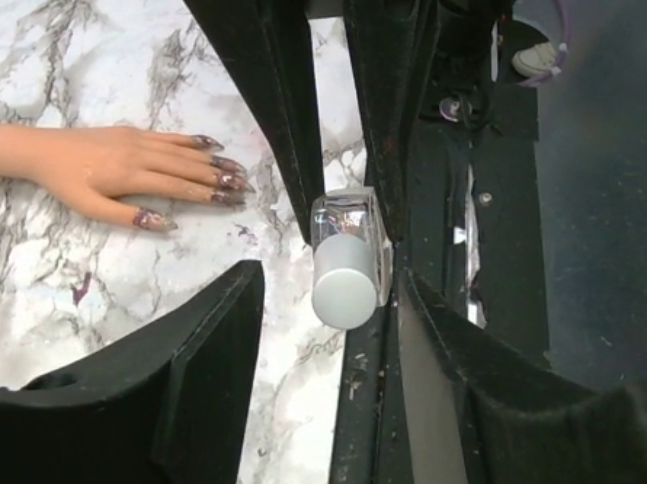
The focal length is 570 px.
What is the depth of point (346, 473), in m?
0.387
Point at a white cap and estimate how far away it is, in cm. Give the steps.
Position in the image: (343, 297)
Opposite edges: (314, 281), (375, 281)
Apparent size = 375 - 314 = 61 px
Real size ~ 1.4 cm
Distance from the camera = focal length * real size / apparent size = 570 * 1.4 / 61 = 13.1 cm
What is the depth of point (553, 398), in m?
0.067
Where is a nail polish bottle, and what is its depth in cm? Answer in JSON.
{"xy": [351, 243], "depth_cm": 15.4}
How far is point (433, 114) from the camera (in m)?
0.533
